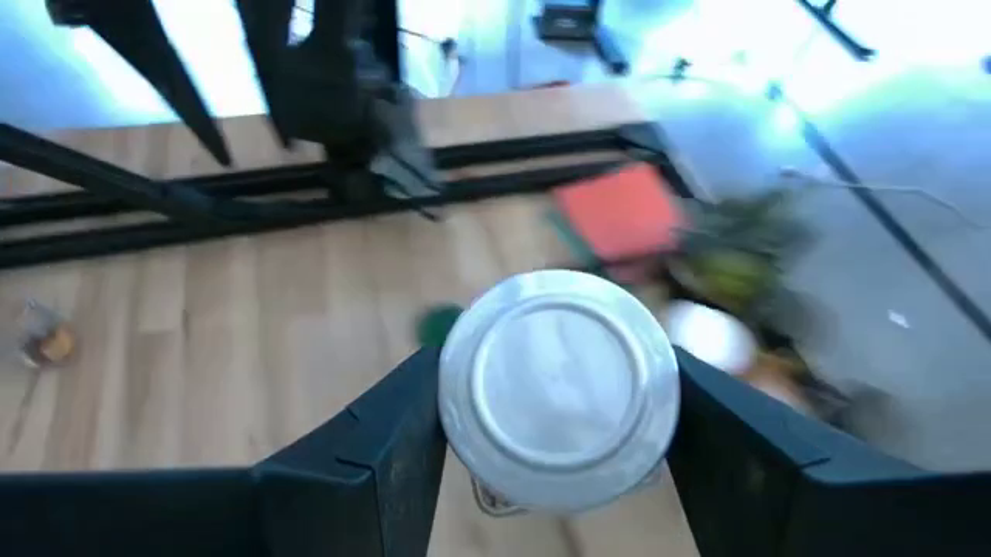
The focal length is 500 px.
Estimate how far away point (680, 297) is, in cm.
47.9
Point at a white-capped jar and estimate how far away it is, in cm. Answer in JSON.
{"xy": [559, 399], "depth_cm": 9.1}
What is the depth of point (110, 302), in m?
0.464
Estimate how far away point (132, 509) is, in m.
0.035
